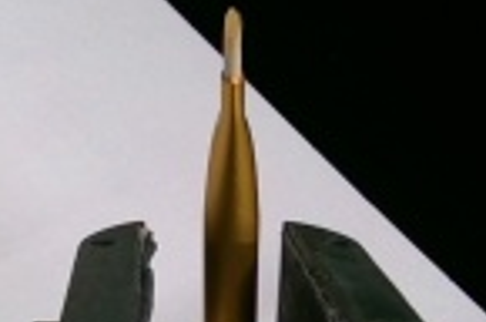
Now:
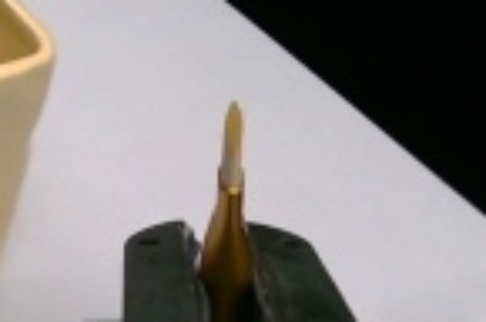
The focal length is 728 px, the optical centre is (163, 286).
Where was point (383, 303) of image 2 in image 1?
hidden
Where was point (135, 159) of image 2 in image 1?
[1, 86]
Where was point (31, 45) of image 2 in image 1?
out of view
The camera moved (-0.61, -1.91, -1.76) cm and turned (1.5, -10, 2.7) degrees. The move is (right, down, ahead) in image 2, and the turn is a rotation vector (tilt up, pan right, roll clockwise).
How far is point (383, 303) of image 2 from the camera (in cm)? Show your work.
In image 1: hidden, so can't triangulate
Depth ≈ 38.0 cm
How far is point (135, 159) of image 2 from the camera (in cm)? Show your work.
In image 1: (1, 86)
Lens distortion: small
Without the rotation = (1, 86) rotated by (-1.5, 10, -2.7) degrees = (123, 116)
Shift in y = 116 − 159 = -43 px
Pixels from centre = 116 − 286 = -170 px
Depth = (focal length × move down − pixels from centre × move ahead) / shift = (728 × (-1.91) − (-170) × (-1.76)) / (-43) = (-1390.48 − 299.2) / (-43) = -1689.68 / (-43) = 39.3 cm
